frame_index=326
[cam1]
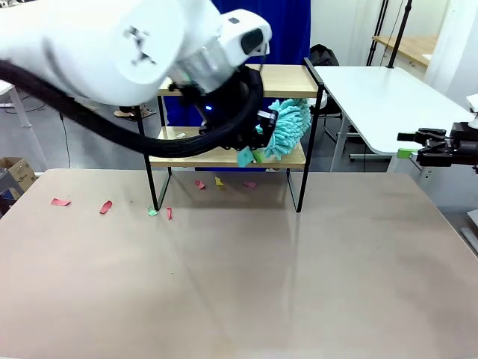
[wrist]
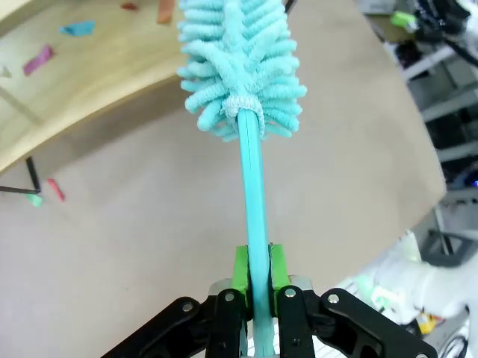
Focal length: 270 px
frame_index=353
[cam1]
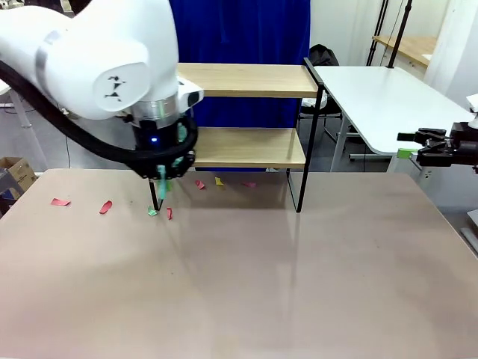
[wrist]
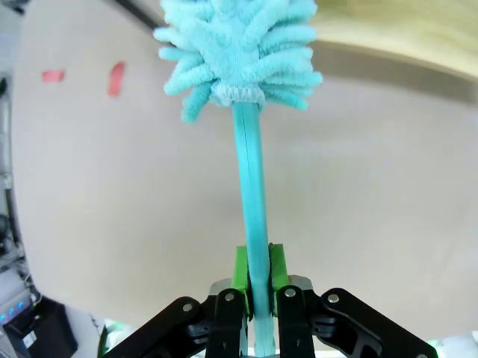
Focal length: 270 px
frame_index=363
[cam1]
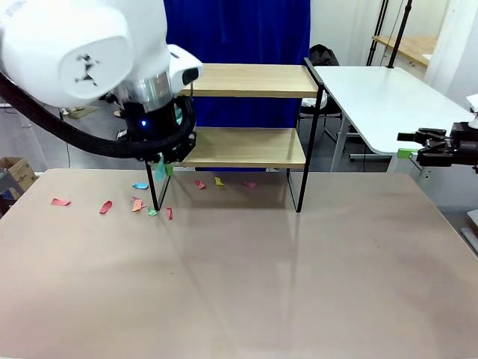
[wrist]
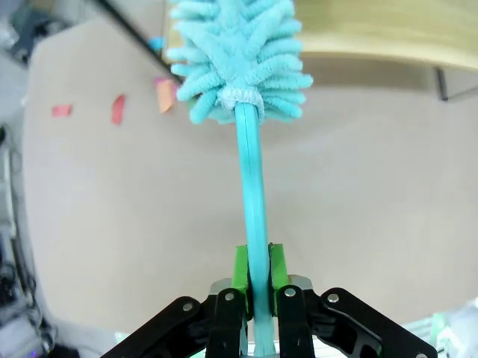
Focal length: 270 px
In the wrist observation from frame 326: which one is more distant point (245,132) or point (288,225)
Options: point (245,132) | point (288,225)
point (288,225)

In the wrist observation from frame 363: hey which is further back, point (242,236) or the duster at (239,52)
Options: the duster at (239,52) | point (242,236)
point (242,236)

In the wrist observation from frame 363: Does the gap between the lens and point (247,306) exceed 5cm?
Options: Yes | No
Yes

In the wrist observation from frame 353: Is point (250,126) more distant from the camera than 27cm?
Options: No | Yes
No

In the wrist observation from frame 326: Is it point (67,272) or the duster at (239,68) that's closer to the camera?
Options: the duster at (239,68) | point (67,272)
the duster at (239,68)

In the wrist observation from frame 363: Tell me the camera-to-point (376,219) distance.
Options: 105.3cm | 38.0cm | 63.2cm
38.0cm

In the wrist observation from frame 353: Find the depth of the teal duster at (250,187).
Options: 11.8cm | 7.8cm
11.8cm

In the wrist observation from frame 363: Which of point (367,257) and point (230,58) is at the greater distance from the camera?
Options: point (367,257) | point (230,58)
point (367,257)

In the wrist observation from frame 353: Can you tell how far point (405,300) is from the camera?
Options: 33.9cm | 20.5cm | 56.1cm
33.9cm

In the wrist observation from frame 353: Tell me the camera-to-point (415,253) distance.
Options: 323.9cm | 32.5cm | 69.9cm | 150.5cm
32.5cm

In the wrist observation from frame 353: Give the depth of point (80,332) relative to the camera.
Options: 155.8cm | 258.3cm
155.8cm

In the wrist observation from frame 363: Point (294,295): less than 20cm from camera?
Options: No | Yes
Yes

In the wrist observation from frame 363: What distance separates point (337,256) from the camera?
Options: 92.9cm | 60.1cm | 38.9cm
38.9cm

